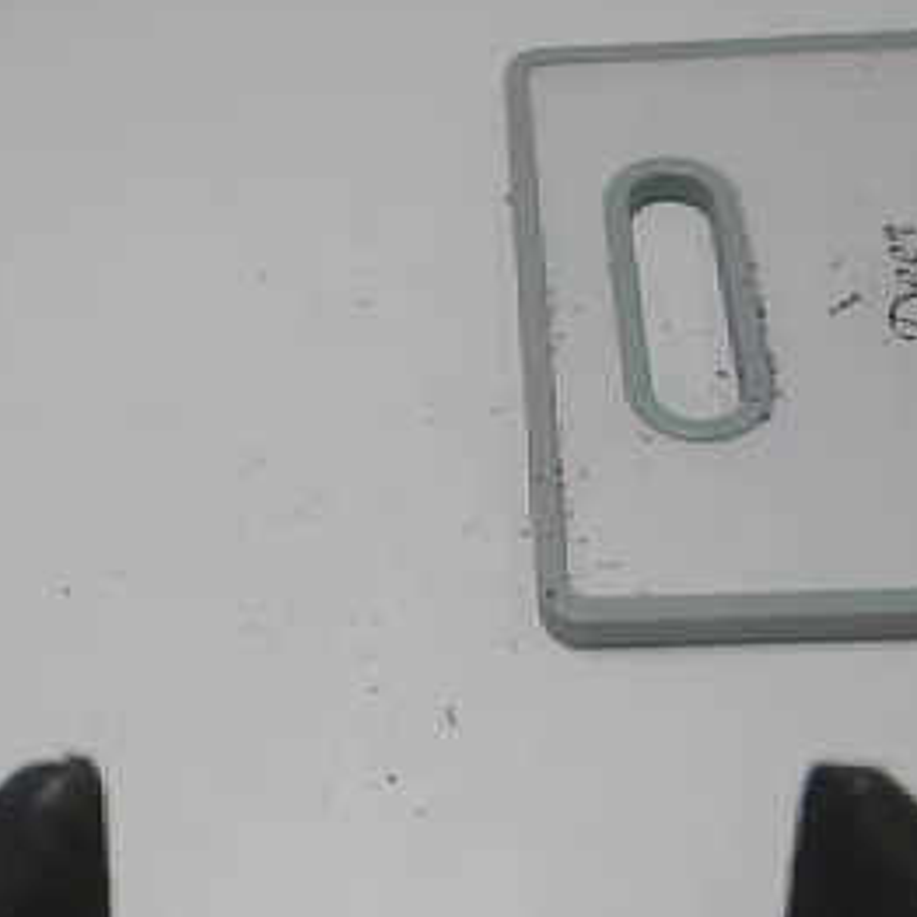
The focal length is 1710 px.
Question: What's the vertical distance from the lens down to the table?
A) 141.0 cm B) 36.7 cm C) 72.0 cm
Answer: B

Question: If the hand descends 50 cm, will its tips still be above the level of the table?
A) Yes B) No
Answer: B

